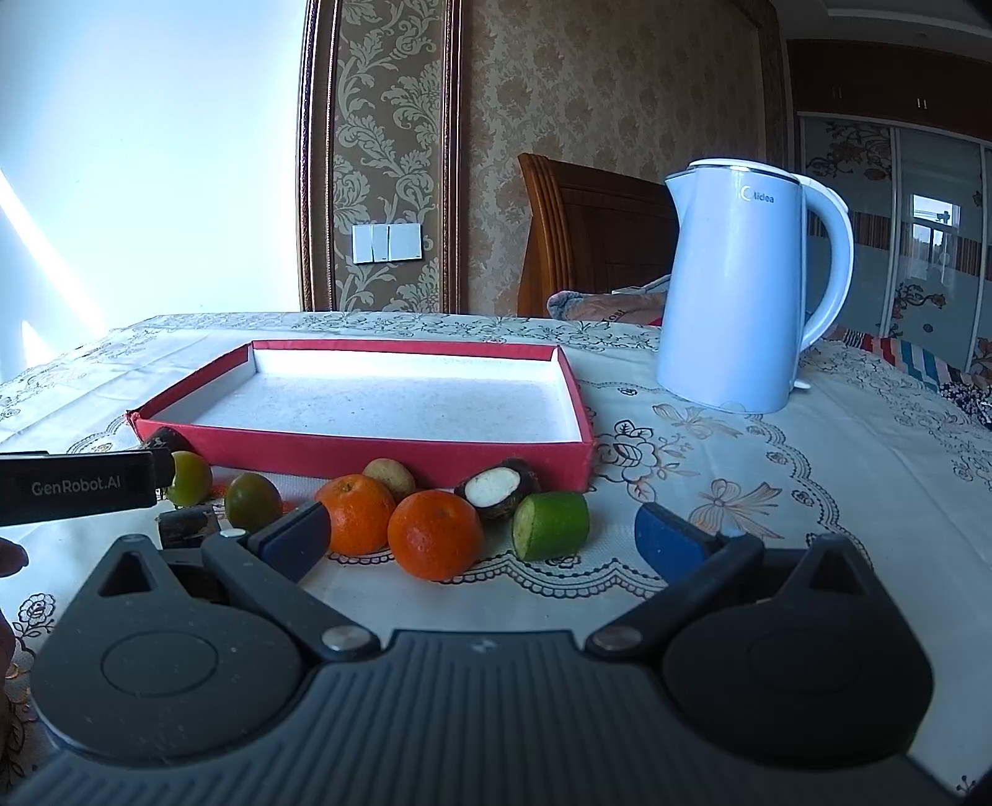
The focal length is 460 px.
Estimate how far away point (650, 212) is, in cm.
147.1
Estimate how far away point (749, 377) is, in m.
0.37
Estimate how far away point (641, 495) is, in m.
0.26
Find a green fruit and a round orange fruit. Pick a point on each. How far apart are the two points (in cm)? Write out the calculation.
Green fruit: at (253, 502), depth ≈ 20.7 cm
Round orange fruit: at (435, 530), depth ≈ 19.0 cm
Gap in the image plane ≈ 9.5 cm
Depth gap = 20.7 - 19.0 = 1.7 cm
Distance = √(gap in the image plane² + depth gap²) = √(9.5² + 1.7²) = 9.7 cm
